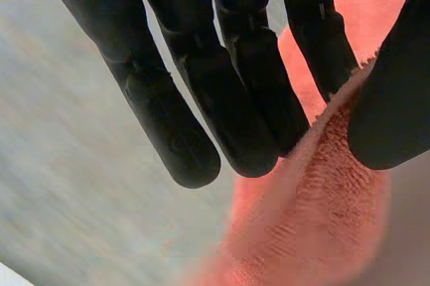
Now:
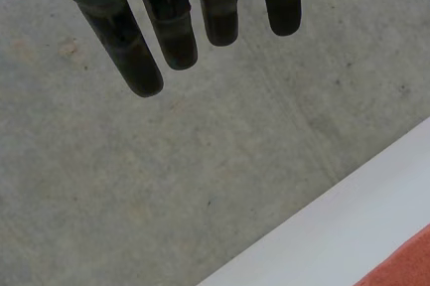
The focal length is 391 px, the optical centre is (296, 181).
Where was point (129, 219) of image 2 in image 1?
[179, 193]
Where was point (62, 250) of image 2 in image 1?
[126, 234]
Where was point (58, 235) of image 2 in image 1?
[119, 222]
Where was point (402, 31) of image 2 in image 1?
out of view
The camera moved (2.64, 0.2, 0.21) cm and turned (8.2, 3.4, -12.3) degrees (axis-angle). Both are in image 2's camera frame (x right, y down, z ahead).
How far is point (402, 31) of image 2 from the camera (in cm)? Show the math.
In image 1: out of view, so can't triangulate
Depth by eye ≈ 74.1 cm
